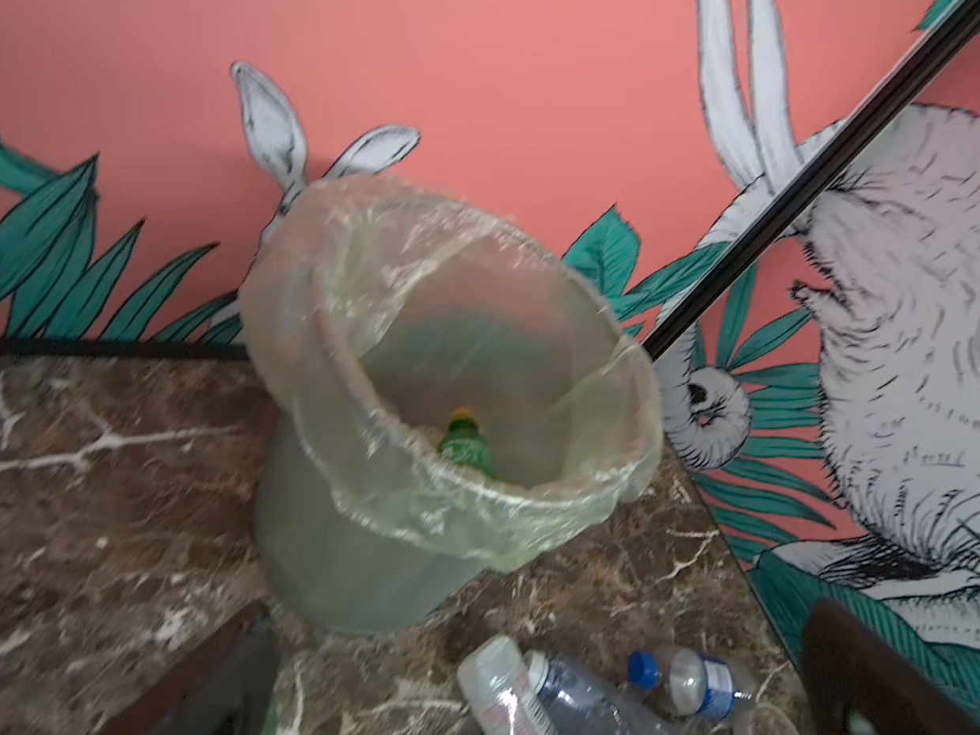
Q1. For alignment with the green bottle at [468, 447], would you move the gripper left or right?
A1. left

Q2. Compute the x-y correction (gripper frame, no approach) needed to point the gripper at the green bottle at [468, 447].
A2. left by 57mm / down by 228mm

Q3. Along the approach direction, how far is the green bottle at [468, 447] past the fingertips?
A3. 332mm

